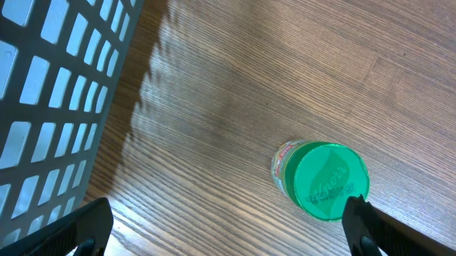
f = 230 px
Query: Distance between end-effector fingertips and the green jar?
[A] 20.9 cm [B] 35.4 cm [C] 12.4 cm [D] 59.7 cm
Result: [C] 12.4 cm
